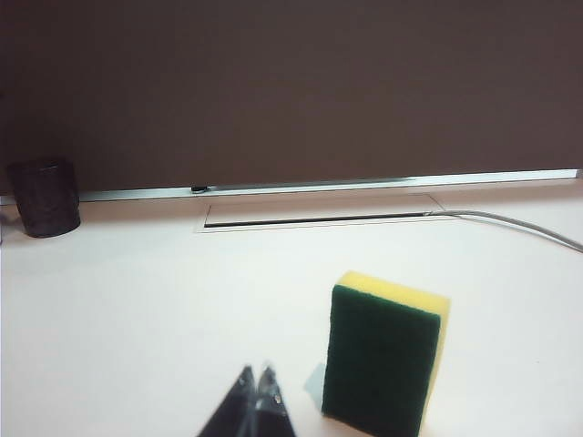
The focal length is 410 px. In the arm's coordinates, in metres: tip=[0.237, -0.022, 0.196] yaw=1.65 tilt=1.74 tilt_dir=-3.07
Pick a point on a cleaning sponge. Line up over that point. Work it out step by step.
Cleaning sponge: at (387, 327)
Going straight down, the gripper lands: below the picture
Gap right in the picture: about 0.063 m
Gap up in the picture: about 0.150 m
Picture right, in the arm's axes = (cos(yaw), sin(yaw)) = (cos(1.65), sin(1.65)) = (-0.079, 0.997)
Picture up, in the arm's axes = (-sin(yaw), cos(yaw)) = (-0.997, -0.079)
Move = gap right * picture right + gap up * picture up = 0.063 * (-0.079, 0.997) + 0.150 * (-0.997, -0.079) = (-0.155, 0.051) m
Target = tip + move = (0.237, -0.022) + (-0.155, 0.051) = (0.082, 0.029) m
Distance to move = sqrt((-0.155)^2 + 0.051^2) = 0.163 m
Already lined up (within 0.02 m)? 0.163 >= 0.02, so no
